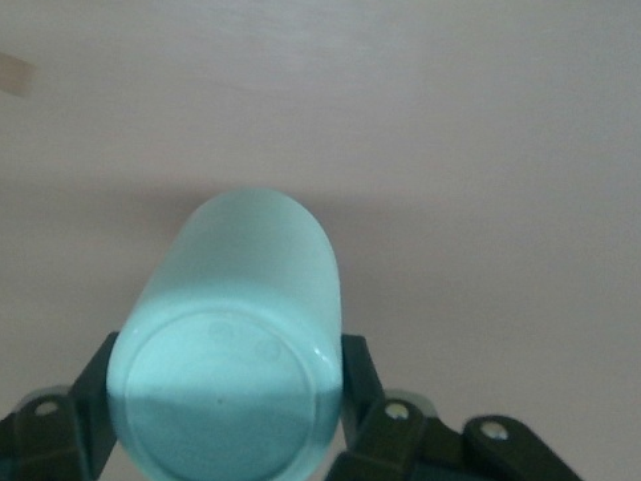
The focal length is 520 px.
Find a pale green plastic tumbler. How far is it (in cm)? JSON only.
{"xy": [224, 366], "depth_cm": 11.4}
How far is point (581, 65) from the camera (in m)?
0.336
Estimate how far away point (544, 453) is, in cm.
9.8
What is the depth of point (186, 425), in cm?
11.6
